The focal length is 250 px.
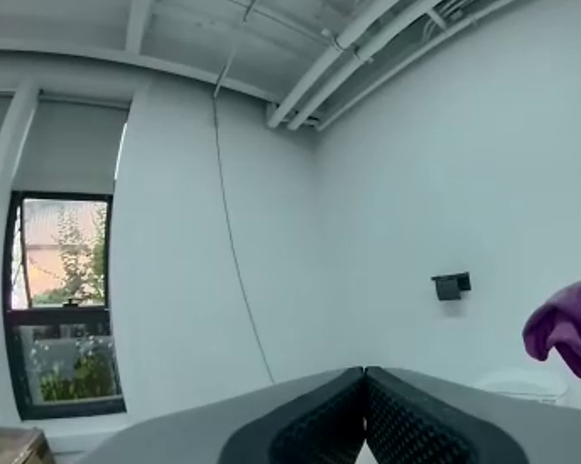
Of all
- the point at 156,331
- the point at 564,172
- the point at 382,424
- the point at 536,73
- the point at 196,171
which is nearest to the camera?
the point at 382,424

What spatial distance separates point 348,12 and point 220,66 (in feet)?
3.479

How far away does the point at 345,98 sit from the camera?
2087mm

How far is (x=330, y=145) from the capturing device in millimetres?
2291

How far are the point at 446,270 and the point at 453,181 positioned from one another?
0.529 meters

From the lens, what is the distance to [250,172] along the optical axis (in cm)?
208.4

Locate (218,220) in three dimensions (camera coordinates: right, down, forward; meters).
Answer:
(-0.512, -0.084, 1.868)

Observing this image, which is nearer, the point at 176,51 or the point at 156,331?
the point at 156,331

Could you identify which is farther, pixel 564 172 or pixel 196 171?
pixel 196 171

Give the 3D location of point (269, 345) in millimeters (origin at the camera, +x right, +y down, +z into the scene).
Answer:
(-176, 807, 1783)

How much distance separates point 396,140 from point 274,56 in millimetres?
1236

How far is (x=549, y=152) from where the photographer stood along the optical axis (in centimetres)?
79.0

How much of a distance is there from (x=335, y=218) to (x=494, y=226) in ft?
4.226

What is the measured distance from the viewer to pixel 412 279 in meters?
1.444

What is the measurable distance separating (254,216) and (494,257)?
1.644 m

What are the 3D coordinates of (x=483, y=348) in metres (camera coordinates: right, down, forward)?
(0.982, 0.627, 1.006)

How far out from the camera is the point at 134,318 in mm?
1458

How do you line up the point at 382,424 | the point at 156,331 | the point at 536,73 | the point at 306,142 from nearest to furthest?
the point at 382,424 → the point at 536,73 → the point at 156,331 → the point at 306,142

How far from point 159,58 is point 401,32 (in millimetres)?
1844

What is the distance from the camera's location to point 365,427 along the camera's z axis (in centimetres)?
9.2

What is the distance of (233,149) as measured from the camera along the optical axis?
6.784ft

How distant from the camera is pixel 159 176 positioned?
1.743m

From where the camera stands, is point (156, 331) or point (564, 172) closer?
point (564, 172)
